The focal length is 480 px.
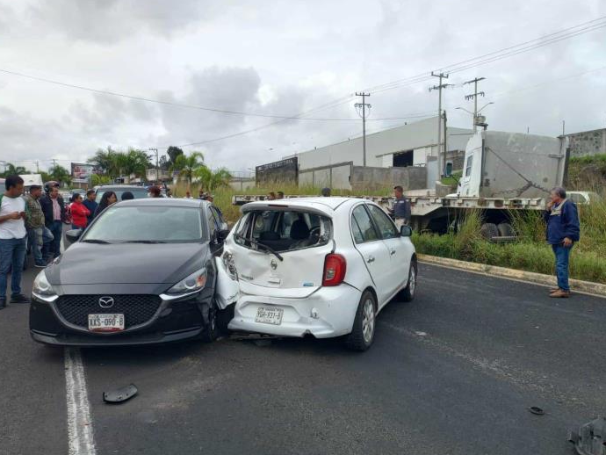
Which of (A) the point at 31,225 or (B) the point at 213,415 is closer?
(B) the point at 213,415

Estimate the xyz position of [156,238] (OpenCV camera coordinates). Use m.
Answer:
(-1.75, 0.13, 5.66)

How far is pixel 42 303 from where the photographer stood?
14.3ft

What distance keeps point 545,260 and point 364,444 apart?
7181mm

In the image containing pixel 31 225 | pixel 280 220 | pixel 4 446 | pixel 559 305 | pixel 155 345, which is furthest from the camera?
pixel 31 225

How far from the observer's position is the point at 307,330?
15.0 ft

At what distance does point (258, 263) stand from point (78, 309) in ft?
5.73

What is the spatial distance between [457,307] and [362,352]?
2409 millimetres

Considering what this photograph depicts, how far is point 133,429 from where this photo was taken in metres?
3.31

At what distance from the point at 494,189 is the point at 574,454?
959cm

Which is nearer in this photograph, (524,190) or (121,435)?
(121,435)

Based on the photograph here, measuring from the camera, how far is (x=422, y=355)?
15.7ft

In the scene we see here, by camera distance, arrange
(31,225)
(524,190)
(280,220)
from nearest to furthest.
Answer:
(280,220), (31,225), (524,190)

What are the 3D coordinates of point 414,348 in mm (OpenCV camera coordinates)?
(1166, 1268, 4995)

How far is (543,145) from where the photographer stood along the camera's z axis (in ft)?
39.8

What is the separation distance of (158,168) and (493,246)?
213 feet

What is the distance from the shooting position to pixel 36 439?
315 cm

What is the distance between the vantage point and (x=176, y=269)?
15.3ft

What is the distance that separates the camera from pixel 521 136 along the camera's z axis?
39.1 ft

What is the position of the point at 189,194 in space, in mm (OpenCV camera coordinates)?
(-6075, -1756, 25333)

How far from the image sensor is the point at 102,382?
405 centimetres

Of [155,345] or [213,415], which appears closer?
[213,415]

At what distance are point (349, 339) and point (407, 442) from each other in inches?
62.2
